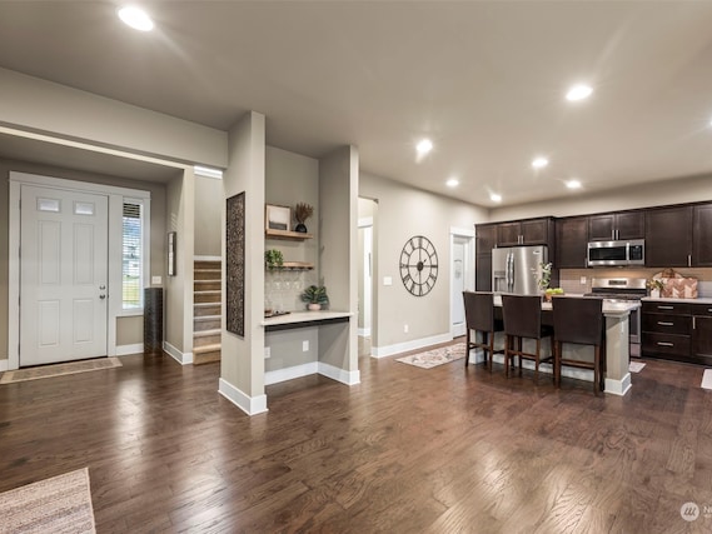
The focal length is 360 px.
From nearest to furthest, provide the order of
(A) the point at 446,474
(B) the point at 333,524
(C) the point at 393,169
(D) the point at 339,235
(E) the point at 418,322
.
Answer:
(B) the point at 333,524 < (A) the point at 446,474 < (D) the point at 339,235 < (C) the point at 393,169 < (E) the point at 418,322

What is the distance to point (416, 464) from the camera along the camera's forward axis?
92.1 inches

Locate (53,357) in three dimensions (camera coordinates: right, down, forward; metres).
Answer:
(-3.98, 1.19, 4.89)

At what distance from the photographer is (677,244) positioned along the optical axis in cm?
507

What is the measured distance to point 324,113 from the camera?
3.25 meters

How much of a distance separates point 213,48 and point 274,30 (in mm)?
467

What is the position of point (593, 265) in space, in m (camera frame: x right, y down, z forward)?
(4.09, -0.02, 5.90)

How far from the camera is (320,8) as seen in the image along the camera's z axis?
1.93m

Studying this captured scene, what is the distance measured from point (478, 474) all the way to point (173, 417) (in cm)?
256

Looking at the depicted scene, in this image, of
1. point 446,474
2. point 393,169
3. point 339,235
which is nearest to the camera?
point 446,474

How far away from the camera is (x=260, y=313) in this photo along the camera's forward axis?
3293 millimetres

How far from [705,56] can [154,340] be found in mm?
6860

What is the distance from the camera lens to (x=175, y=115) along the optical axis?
10.8 feet

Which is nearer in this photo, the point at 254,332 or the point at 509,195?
the point at 254,332

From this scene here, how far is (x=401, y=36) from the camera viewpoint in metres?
2.16

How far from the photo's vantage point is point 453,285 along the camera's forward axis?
6.73 m

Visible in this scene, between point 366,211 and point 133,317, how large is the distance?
409cm

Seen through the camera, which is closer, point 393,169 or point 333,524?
point 333,524

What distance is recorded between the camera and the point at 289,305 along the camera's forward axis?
4255 mm

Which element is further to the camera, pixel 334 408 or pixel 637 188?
pixel 637 188

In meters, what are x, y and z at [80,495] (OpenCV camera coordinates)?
(-1.56, 1.30, 2.10)

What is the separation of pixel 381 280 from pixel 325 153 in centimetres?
201

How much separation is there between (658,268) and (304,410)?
5.83m
